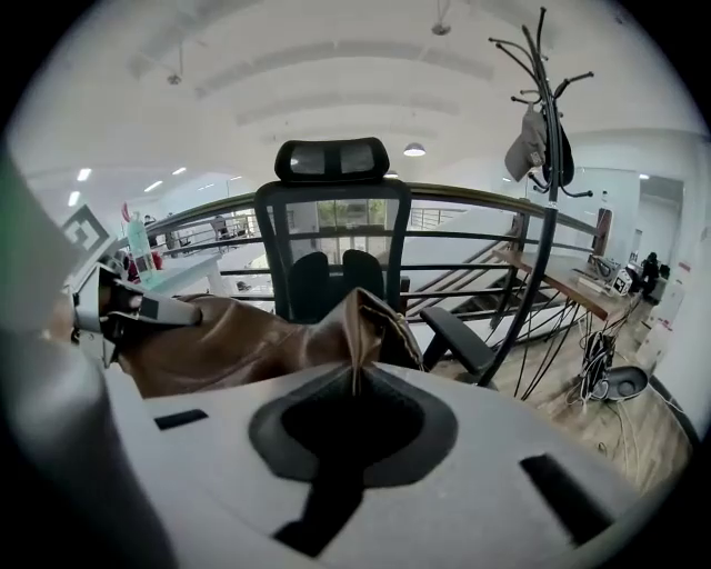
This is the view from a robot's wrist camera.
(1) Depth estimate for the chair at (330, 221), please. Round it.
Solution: 52 centimetres
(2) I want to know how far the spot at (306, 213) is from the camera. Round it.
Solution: 50 centimetres
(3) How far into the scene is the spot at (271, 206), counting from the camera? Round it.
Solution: 48 centimetres
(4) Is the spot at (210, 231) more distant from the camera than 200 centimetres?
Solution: yep
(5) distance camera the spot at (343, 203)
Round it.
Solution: 51 centimetres
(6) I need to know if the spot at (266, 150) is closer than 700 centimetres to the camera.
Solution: yep
